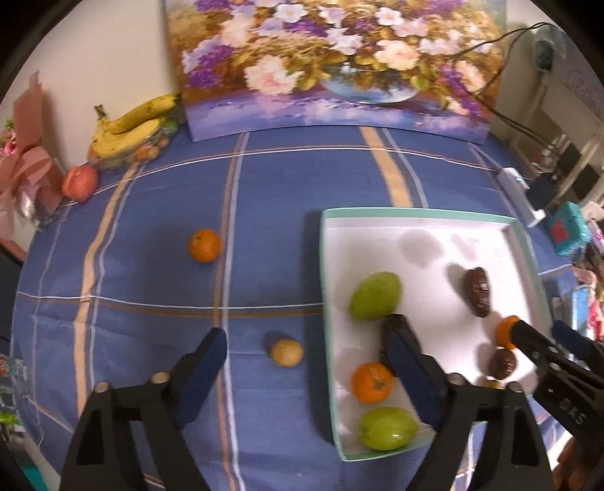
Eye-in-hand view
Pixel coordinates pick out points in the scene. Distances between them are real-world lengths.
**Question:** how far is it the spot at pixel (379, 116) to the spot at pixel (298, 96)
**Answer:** about 141 mm

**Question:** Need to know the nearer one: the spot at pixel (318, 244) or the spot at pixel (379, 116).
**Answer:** the spot at pixel (318, 244)

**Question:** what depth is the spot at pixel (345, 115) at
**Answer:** about 324 mm

